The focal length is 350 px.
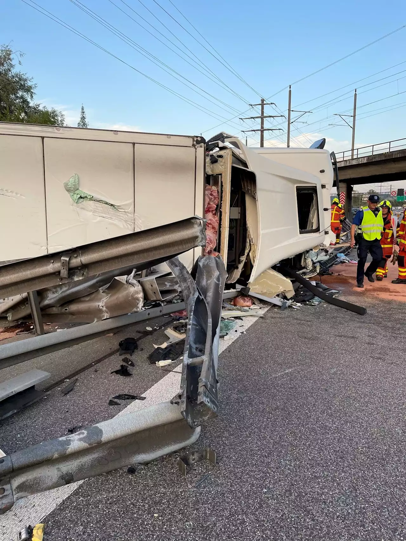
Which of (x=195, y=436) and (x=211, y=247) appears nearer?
(x=195, y=436)

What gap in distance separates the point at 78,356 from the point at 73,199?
5.57 ft

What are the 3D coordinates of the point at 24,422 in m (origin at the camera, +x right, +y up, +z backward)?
(-1.29, -1.10, -2.56)

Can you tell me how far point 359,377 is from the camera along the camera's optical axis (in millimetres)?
3402

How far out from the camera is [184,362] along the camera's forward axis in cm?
193

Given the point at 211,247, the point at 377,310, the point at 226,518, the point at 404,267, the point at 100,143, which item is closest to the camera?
the point at 226,518

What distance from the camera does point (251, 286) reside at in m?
5.76

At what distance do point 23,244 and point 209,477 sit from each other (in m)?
2.96

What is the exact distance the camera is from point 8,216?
363 cm

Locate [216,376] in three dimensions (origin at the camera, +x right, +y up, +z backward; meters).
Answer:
(0.08, -0.63, -2.09)

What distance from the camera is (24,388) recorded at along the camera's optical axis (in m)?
2.74

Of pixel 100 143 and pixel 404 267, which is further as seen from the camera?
pixel 404 267

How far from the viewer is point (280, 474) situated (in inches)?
81.6

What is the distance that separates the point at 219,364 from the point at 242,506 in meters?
1.77

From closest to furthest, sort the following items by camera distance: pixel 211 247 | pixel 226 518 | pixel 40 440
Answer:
pixel 226 518
pixel 40 440
pixel 211 247

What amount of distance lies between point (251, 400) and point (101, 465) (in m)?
1.42

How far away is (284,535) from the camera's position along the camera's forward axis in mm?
1677

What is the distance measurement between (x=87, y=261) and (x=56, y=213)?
2.24 metres

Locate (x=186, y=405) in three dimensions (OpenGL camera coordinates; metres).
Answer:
(-0.08, -0.68, -1.77)

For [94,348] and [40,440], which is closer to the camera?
[40,440]

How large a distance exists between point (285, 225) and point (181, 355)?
320 centimetres

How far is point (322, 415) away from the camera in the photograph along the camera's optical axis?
269 centimetres

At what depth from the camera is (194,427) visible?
1.77 metres
